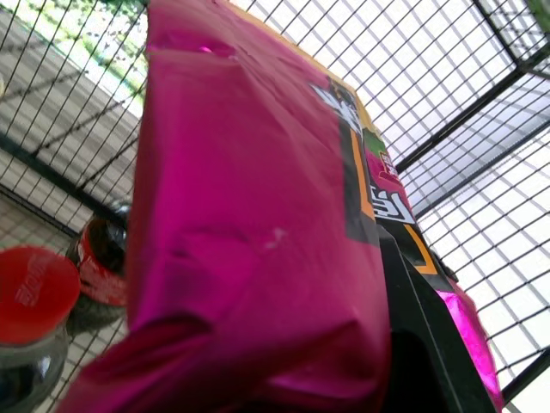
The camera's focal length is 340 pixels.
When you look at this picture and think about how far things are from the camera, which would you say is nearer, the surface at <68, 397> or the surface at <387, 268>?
The surface at <68, 397>
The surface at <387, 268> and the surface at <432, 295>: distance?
0.4 in
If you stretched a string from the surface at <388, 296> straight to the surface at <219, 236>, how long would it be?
1.3 in
